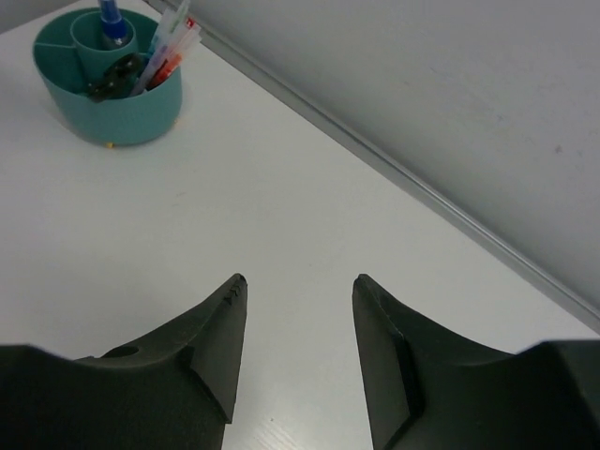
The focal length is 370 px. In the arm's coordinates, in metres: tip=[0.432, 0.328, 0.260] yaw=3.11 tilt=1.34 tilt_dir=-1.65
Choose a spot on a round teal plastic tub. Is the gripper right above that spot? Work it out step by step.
Round teal plastic tub: at (129, 121)
Where the gripper would land: (247, 371)
Offset right in the picture ≈ -0.154 m
Offset up in the picture ≈ 0.251 m
Picture right, in the arm's axes = (cos(yaw), sin(yaw)) = (cos(3.11), sin(3.11)) = (-1.000, 0.032)
Picture up, in the arm's axes = (-sin(yaw), cos(yaw)) = (-0.032, -1.000)
Move = offset right × picture right + offset up × picture up = -0.154 × (-1.000, 0.032) + 0.251 × (-0.032, -1.000) = (0.146, -0.256) m
Target = tip + move = (0.432, 0.328) + (0.146, -0.256) = (0.578, 0.072) m
Length of the move = √(0.146² + (-0.256)²) = 0.295 m
Lined up (within 0.02 m)? 0.295 ≥ 0.02, so no
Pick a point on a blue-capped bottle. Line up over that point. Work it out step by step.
Blue-capped bottle: at (115, 33)
Where the gripper would land: (247, 371)
Offset right in the picture ≈ -0.169 m
Offset up in the picture ≈ 0.309 m
Picture right, in the arm's axes = (cos(yaw), sin(yaw)) = (cos(3.11), sin(3.11)) = (-1.000, 0.032)
Picture up, in the arm's axes = (-sin(yaw), cos(yaw)) = (-0.032, -1.000)
Move = offset right × picture right + offset up × picture up = -0.169 × (-1.000, 0.032) + 0.309 × (-0.032, -1.000) = (0.159, -0.314) m
Target = tip + move = (0.432, 0.328) + (0.159, -0.314) = (0.591, 0.014) m
Length of the move = √(0.159² + (-0.314)²) = 0.352 m
Lined up before moving (within 0.02 m)? 0.352 ≥ 0.02, so no
